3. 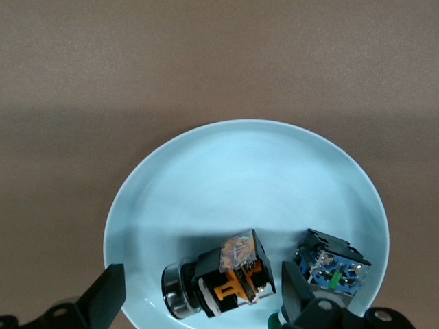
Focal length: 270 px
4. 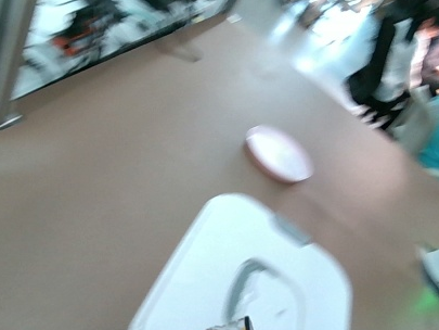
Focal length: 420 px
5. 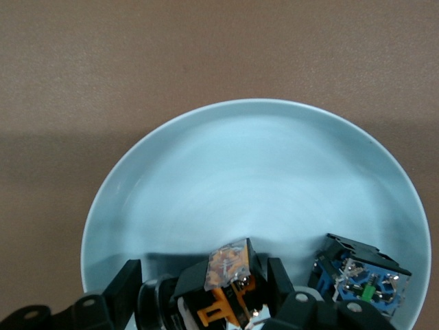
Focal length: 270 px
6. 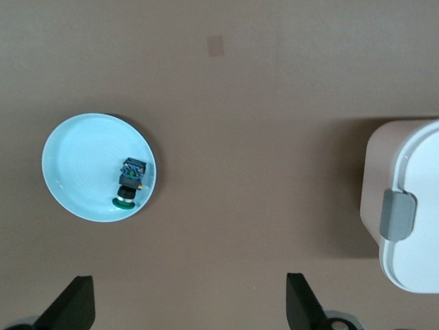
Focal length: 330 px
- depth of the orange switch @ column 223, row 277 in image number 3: 15.7 centimetres
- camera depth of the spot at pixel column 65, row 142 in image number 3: 17.3 centimetres
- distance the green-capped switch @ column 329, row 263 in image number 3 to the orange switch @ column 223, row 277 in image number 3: 6.6 centimetres
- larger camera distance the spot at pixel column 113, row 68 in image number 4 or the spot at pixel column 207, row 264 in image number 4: the spot at pixel column 113, row 68 in image number 4
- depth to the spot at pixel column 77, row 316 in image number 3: 10.1 centimetres
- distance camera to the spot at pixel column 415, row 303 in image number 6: 63.0 centimetres
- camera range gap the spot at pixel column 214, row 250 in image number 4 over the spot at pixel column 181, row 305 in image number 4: 8.3 centimetres
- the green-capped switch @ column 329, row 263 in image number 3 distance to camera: 16.3 centimetres
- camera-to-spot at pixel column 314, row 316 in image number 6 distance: 11.6 centimetres
